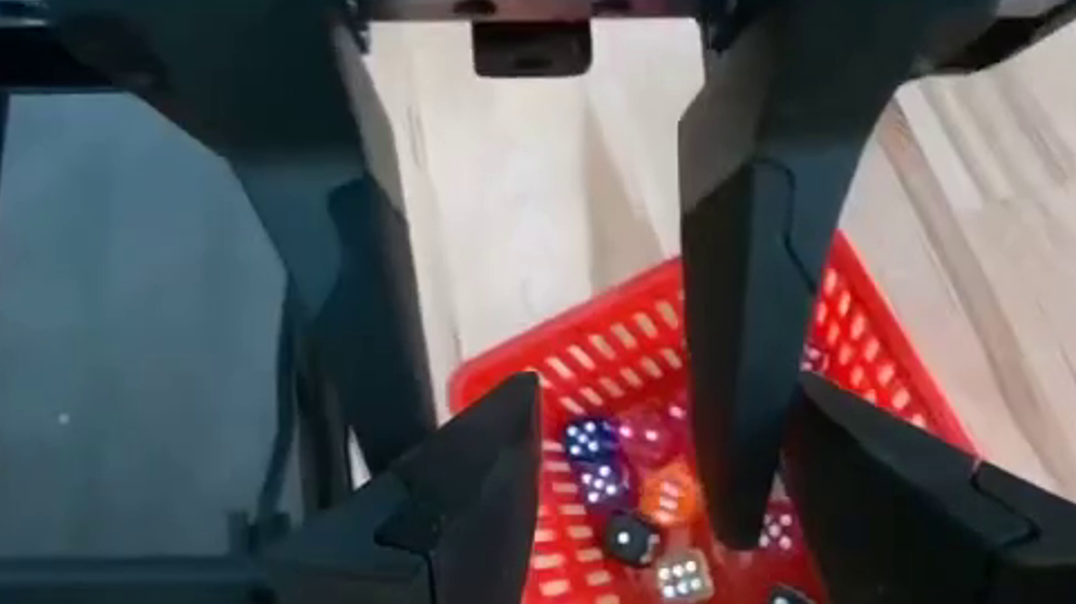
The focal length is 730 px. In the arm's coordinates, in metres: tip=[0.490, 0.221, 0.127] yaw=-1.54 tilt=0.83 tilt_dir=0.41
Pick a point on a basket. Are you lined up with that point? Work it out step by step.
Basket: pixel (605, 354)
Where the gripper would land if lowered vertically: (675, 396)
Offset right in the image ~ -0.048 m
Offset up in the image ~ 0.036 m
Image right, in the arm's axes = (cos(yaw), sin(yaw)) = (cos(-1.54), sin(-1.54)) = (0.031, -1.000)
Image up, in the arm's axes = (-sin(yaw), cos(yaw)) = (1.000, 0.031)
Move = offset right * image right + offset up * image up = -0.048 * (0.031, -1.000) + 0.036 * (1.000, 0.031) = (0.035, 0.049) m
Target = tip + move = (0.490, 0.221) + (0.035, 0.049) = (0.525, 0.270) m
Length of the move = sqrt(0.035**2 + 0.049**2) = 0.060 m
Lined up (within 0.02 m)? 0.060 >= 0.02, so no
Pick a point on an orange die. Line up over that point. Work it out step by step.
Orange die: pixel (669, 504)
Where the gripper would land if lowered vertically: (675, 396)
Offset right in the image ~ -0.037 m
Offset up in the image ~ -0.005 m
Image right, in the arm's axes = (cos(yaw), sin(yaw)) = (cos(-1.54), sin(-1.54)) = (0.031, -1.000)
Image up, in the arm's axes = (-sin(yaw), cos(yaw)) = (1.000, 0.031)
Move = offset right * image right + offset up * image up = -0.037 * (0.031, -1.000) + (-0.005) * (1.000, 0.031) = (-0.006, 0.037) m
Target = tip + move = (0.490, 0.221) + (-0.006, 0.037) = (0.484, 0.258) m
Length of the move = sqrt((-0.006)**2 + 0.037**2) = 0.037 m
Lined up already (within 0.02 m)? 0.037 >= 0.02, so no
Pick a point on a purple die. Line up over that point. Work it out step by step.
Purple die: pixel (591, 432)
Where the gripper would land if lowered vertically: (675, 396)
Offset right in the image ~ -0.061 m
Offset up in the image ~ 0.017 m (as if seen from straight overhead; perspective puts the point's pixel below the landing spot)
Image right, in the arm's axes = (cos(yaw), sin(yaw)) = (cos(-1.54), sin(-1.54)) = (0.031, -1.000)
Image up, in the arm's axes = (-sin(yaw), cos(yaw)) = (1.000, 0.031)
Move = offset right * image right + offset up * image up = -0.061 * (0.031, -1.000) + 0.017 * (1.000, 0.031) = (0.015, 0.062) m
Target = tip + move = (0.490, 0.221) + (0.015, 0.062) = (0.505, 0.283) m
Length of the move = sqrt(0.015**2 + 0.062**2) = 0.064 m
Lined up already (within 0.02 m)? 0.064 >= 0.02, so no
